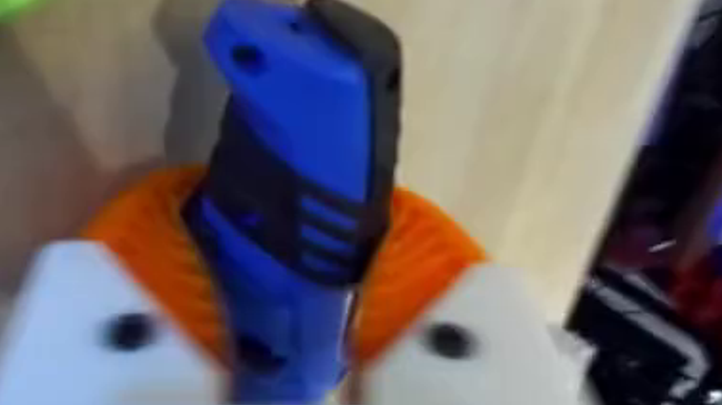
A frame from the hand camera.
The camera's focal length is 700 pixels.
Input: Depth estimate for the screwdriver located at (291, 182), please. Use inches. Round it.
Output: Roughly 6 in from the viewpoint.
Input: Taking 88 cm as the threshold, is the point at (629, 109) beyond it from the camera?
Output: nope
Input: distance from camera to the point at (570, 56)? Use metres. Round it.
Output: Somewhere near 0.30 m.
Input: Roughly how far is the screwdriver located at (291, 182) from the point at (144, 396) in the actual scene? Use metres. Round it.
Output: Around 0.06 m, point to point.
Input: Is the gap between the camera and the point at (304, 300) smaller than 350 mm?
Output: yep
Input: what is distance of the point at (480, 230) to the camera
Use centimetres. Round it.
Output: Looks like 34 cm.
